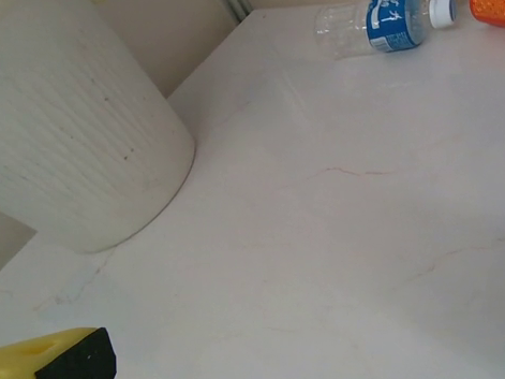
Seen from the gripper's frame, the fingertips reach the bottle near (389, 23) by moving 3 inches right, 2 inches up and 17 inches forward.
